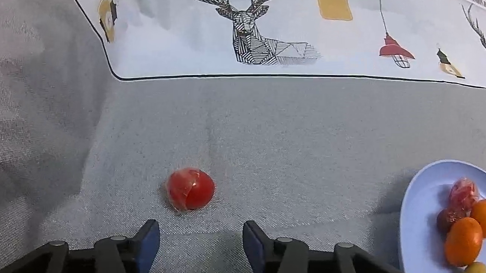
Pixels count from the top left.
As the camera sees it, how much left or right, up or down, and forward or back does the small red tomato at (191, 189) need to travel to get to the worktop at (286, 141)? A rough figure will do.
8 cm right, then 4 cm up, then 6 cm forward
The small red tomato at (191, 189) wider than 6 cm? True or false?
False
